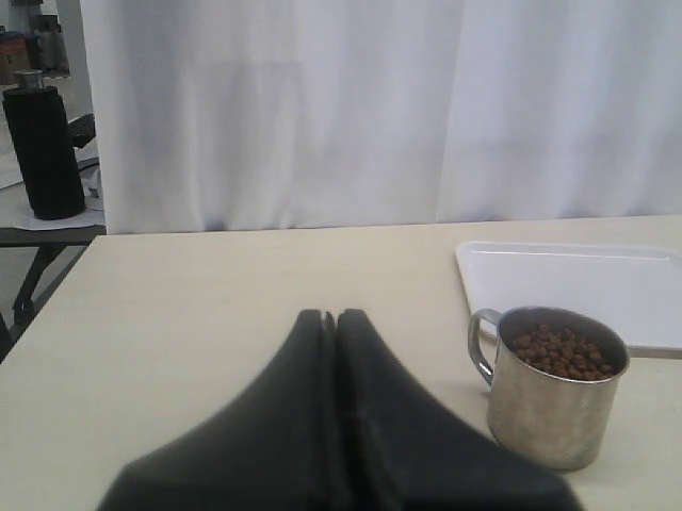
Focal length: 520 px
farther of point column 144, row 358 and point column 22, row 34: point column 22, row 34
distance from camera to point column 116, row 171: 2.1 ft
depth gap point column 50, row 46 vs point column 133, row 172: 12.7 ft
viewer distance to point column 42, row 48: 14.9 ft
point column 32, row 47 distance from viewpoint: 14.8 ft
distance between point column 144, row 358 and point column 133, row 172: 0.9 ft
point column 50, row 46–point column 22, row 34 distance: 0.7 ft
